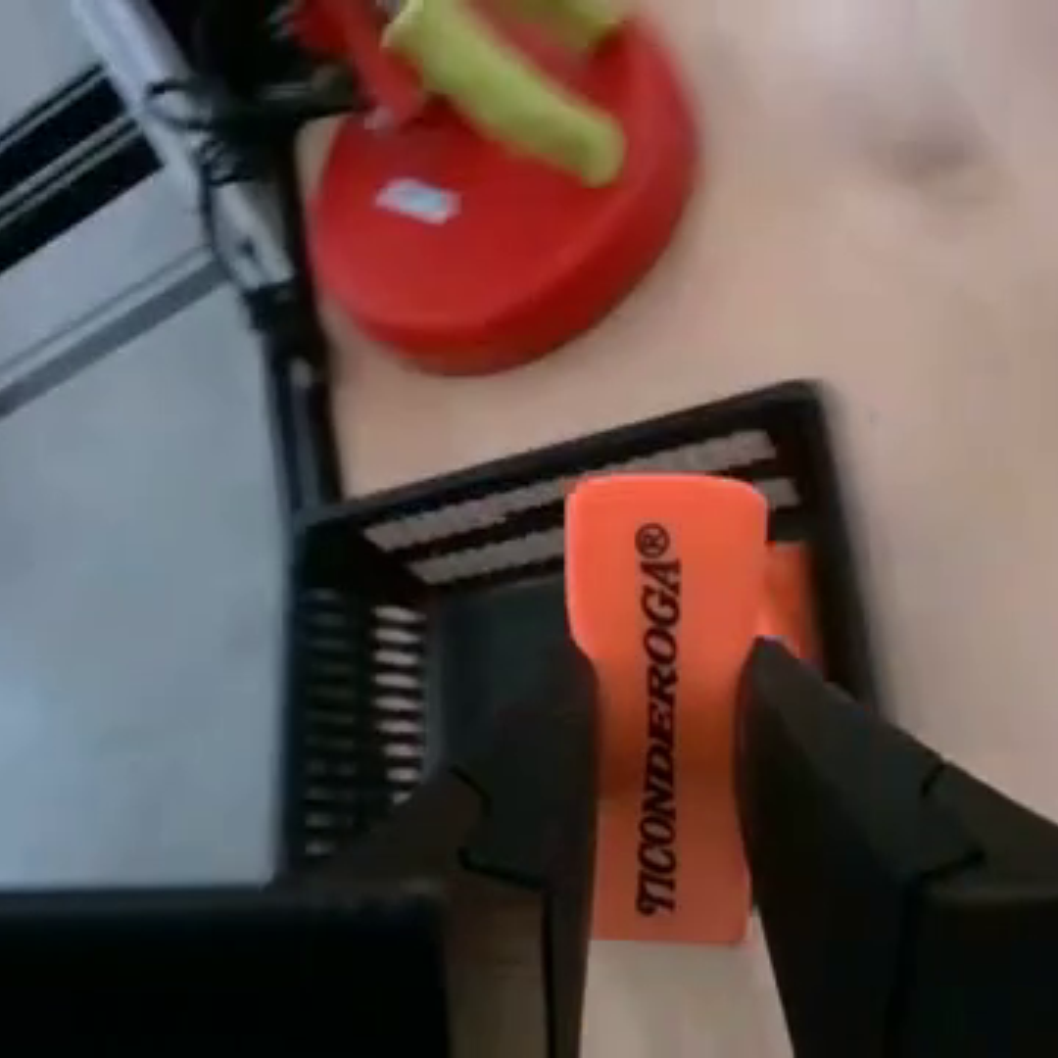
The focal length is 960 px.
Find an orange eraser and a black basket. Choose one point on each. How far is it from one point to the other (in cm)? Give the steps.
Orange eraser: at (659, 692), depth ~ 9.7 cm
Black basket: at (354, 648), depth ~ 28.1 cm
Difference in the image plane ~ 7.8 cm
Depth difference = 28.1 - 9.7 = 18.4 cm
Total distance = sqrt(difference in the image plane**2 + depth difference**2) = sqrt(7.8**2 + 18.4**2) = 20.0 cm
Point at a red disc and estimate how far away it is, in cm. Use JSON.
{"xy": [501, 204], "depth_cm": 31.5}
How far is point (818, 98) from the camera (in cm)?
30.9
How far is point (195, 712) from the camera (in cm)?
146.0
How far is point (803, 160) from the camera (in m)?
0.304
